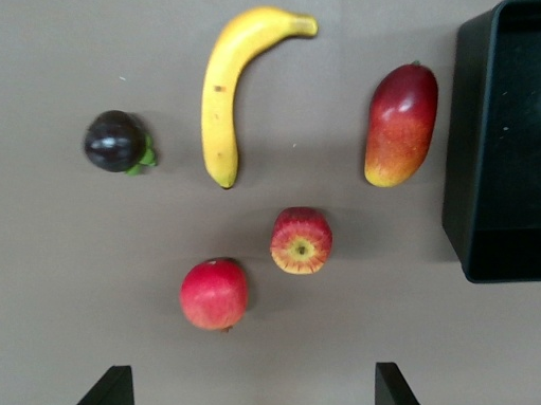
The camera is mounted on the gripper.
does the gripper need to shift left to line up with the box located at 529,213 Nope.
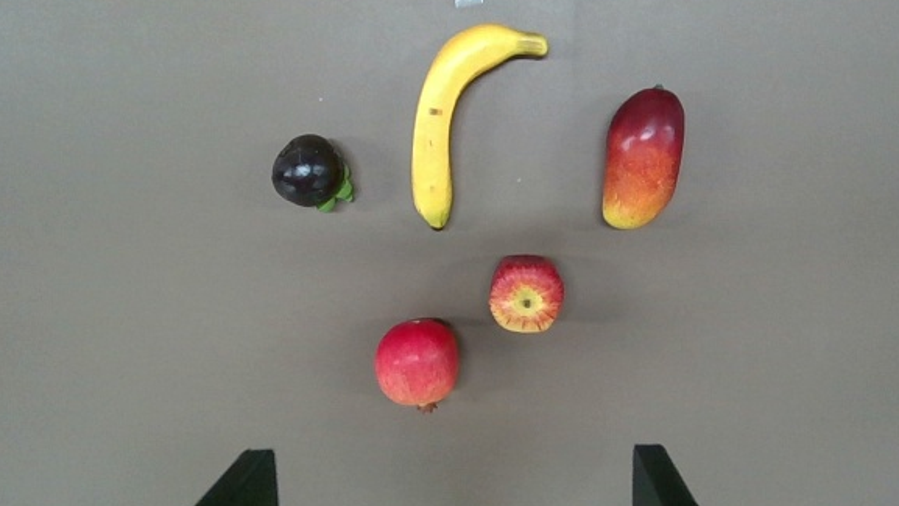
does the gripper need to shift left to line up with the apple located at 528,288 Nope.
